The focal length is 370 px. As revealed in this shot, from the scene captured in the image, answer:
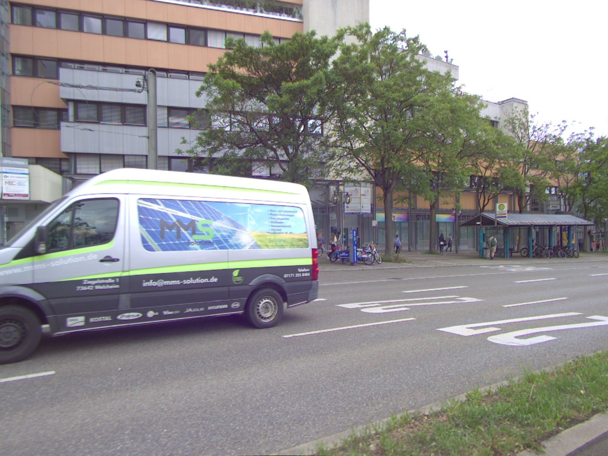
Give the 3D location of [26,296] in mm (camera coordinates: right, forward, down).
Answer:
(-3524, 4586, 830)

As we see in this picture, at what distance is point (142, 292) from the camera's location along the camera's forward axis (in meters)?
5.32

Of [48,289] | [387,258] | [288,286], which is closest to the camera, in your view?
[48,289]

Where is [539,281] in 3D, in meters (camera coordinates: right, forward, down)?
(8.39, 13.74, 1.83)

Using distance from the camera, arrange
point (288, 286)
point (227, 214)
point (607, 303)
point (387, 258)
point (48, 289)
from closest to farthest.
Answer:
1. point (48, 289)
2. point (227, 214)
3. point (288, 286)
4. point (607, 303)
5. point (387, 258)

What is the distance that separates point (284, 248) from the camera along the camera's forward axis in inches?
268

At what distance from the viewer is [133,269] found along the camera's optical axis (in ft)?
17.4

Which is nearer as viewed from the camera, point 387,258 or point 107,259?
point 107,259

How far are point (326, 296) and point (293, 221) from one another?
1579 millimetres

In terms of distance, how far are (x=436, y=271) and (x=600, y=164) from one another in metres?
42.0

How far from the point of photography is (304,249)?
22.9 ft

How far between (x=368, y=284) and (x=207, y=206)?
7.89m

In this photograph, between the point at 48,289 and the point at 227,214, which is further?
the point at 227,214

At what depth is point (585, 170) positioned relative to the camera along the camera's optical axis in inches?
1913

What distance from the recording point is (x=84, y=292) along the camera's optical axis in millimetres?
5025

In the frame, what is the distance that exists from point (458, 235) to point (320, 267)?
1542 inches

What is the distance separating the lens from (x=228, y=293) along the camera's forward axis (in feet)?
20.1

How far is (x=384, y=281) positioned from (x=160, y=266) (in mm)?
9549

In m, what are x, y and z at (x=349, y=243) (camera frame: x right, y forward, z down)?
(2.39, 19.88, 0.76)

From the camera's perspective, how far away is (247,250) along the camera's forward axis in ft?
20.7

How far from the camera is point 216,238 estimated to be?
606 cm

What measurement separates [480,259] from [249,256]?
867 inches

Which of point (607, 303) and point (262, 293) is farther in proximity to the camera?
point (607, 303)
